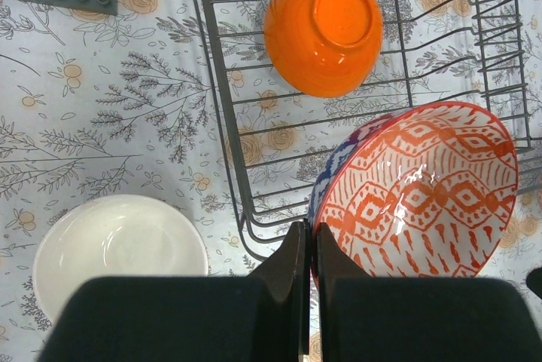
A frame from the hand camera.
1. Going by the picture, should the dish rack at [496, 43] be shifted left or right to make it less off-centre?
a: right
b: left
b
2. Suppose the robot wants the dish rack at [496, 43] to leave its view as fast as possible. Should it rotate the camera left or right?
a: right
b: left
b
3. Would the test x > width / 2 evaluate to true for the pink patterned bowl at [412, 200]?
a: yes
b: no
a
